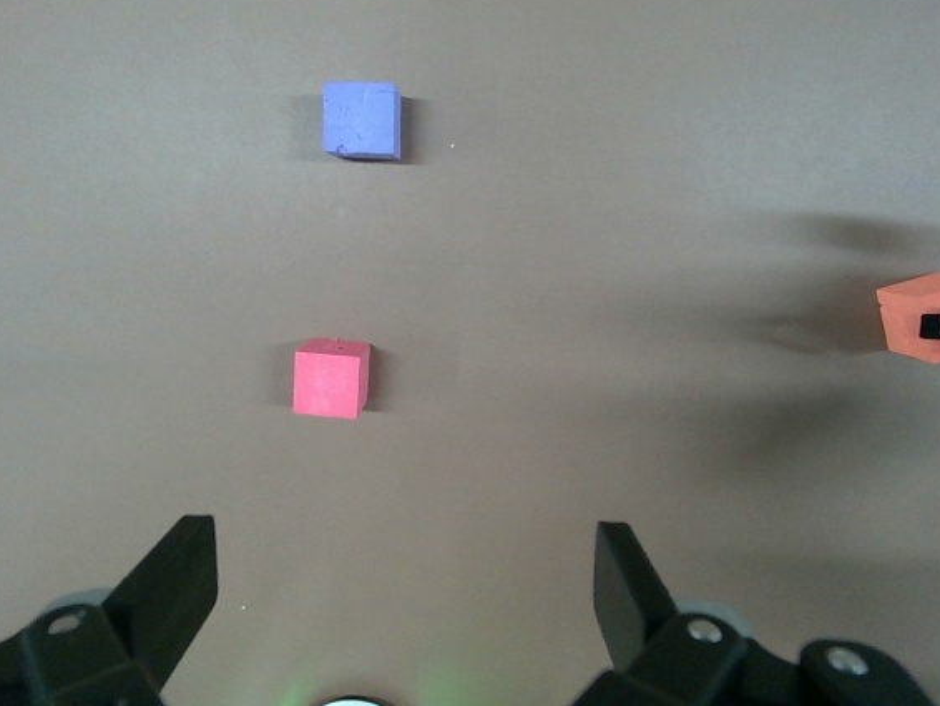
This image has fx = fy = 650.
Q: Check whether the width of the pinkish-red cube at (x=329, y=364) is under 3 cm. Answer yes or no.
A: No
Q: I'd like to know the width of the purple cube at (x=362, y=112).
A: About 6.4 cm
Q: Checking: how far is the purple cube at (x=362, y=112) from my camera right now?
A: About 54.7 cm
